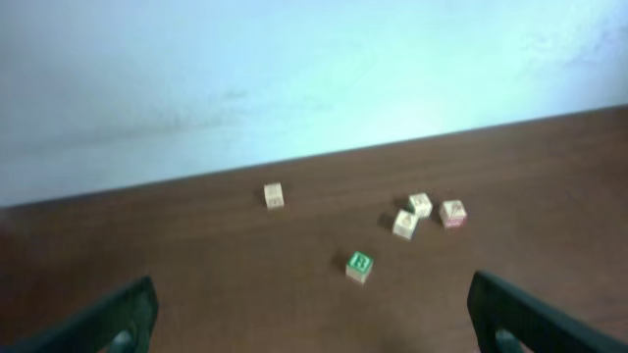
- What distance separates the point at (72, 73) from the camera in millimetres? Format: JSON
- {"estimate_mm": 462}
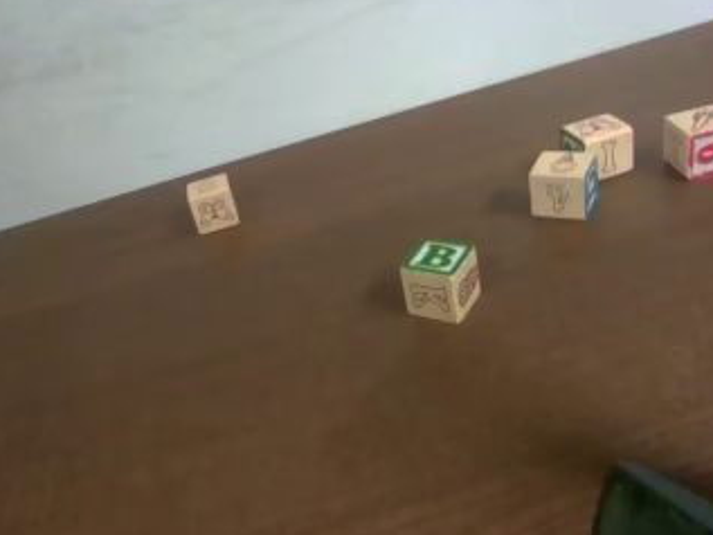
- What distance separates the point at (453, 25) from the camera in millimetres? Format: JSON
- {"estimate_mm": 612}
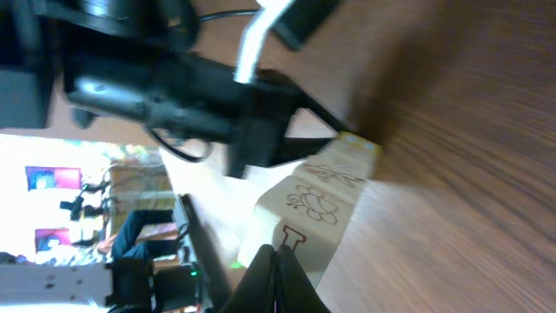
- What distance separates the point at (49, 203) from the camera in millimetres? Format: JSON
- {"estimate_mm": 1968}
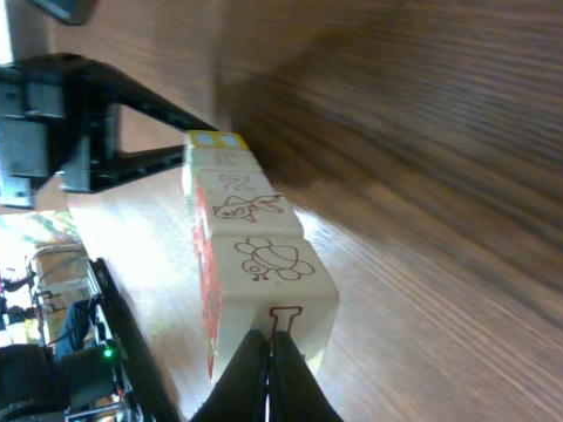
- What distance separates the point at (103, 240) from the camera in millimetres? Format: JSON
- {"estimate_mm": 547}
